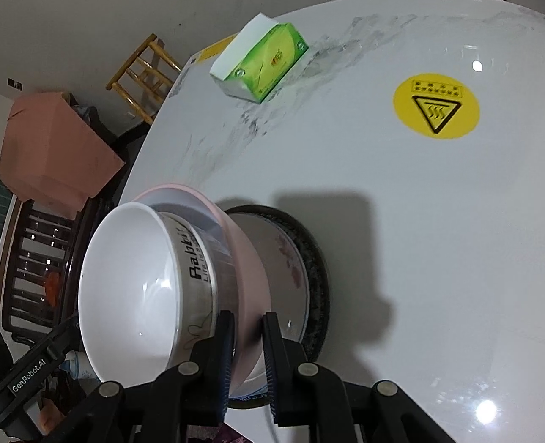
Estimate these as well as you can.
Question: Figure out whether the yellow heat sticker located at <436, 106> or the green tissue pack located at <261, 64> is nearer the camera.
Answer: yellow heat sticker

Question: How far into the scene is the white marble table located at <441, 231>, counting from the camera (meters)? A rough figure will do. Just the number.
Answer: 0.18

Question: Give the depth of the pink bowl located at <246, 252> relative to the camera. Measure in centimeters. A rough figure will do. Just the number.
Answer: 13

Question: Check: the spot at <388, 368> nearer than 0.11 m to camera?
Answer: no

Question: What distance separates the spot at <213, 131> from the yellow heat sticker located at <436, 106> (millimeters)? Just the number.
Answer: 325

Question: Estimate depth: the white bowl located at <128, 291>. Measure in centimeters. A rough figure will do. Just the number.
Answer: 16

